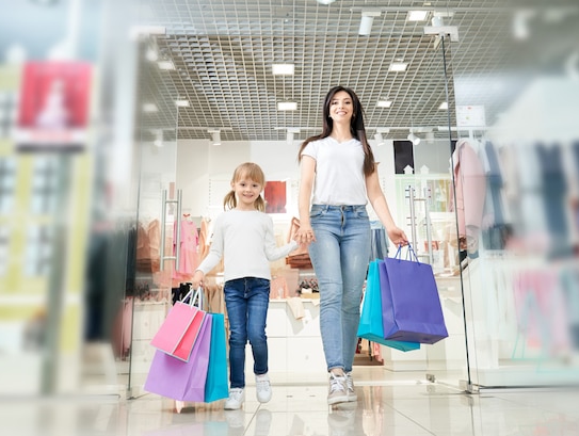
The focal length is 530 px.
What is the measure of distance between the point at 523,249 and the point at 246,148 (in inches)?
160

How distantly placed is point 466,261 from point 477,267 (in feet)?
0.43

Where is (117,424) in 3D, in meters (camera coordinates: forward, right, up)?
(1.71, -0.54, -0.66)

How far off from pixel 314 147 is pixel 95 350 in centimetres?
120

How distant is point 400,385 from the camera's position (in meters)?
3.20

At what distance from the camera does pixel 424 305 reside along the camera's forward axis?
2.13m

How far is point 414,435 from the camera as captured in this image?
141 centimetres

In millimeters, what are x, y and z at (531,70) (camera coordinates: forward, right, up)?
(2355, 1092, 664)

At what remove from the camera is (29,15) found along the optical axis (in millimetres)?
2101

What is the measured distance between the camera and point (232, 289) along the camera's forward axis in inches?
96.1

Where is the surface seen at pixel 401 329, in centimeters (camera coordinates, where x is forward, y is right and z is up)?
(203, 43, -43)

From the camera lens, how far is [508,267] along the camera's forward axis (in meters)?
2.51

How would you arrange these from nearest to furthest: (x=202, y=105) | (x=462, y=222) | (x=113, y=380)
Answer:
(x=113, y=380), (x=462, y=222), (x=202, y=105)

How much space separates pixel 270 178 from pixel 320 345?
2006 mm

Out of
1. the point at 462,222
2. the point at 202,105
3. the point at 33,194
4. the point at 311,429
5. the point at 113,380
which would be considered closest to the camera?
the point at 311,429

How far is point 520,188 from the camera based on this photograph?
235 cm

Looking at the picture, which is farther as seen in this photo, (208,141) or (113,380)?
(208,141)

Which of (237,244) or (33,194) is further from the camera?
(237,244)

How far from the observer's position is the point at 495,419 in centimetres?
168

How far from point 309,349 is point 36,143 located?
314 cm

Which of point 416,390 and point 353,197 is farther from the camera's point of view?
point 416,390

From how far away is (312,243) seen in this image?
2.21m

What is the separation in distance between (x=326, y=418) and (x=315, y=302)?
2.92 meters
